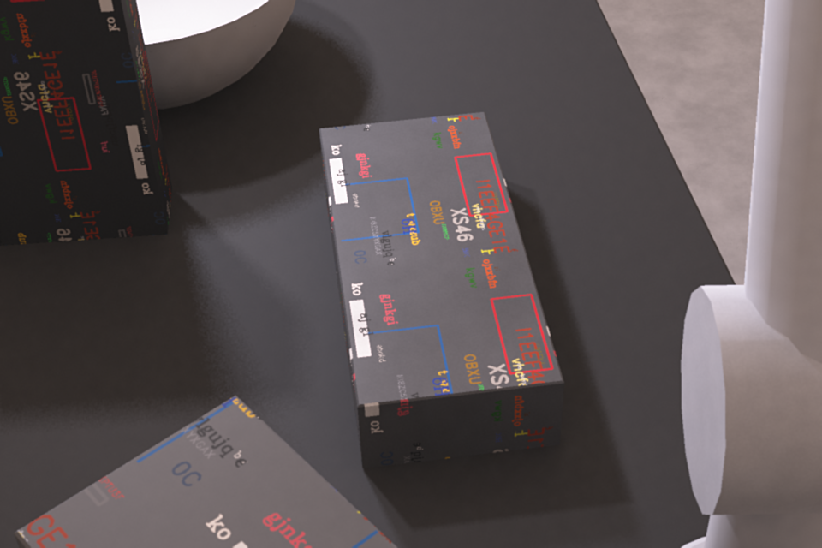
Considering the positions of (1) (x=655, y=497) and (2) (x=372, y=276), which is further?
(2) (x=372, y=276)

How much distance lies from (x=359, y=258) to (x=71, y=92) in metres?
0.155

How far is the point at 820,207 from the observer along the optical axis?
0.348 meters

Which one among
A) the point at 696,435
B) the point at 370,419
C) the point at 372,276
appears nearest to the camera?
the point at 696,435

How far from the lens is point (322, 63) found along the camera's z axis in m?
0.799

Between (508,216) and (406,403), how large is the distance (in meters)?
0.123

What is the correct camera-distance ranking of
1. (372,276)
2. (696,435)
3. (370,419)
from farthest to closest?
(372,276)
(370,419)
(696,435)

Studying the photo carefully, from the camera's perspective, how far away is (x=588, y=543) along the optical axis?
0.544 meters

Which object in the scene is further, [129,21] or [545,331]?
[129,21]

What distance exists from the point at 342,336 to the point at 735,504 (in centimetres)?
28.7

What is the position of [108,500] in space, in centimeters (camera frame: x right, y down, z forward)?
(-6.9, 5.2, 31.0)

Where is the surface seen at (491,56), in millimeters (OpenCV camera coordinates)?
(48, -129, 800)

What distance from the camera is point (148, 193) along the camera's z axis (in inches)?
26.40

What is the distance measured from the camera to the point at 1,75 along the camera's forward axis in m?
0.619

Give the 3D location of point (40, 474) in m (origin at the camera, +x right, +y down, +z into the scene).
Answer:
(-0.158, 0.086, 0.578)

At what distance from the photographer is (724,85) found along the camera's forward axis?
224.3 cm

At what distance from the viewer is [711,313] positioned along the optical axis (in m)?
0.378

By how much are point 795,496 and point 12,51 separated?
1.329 ft

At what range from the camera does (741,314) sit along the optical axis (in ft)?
1.225

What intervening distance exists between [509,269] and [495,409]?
74 mm

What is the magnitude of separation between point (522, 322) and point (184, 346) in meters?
0.162

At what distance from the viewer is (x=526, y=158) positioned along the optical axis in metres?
0.728
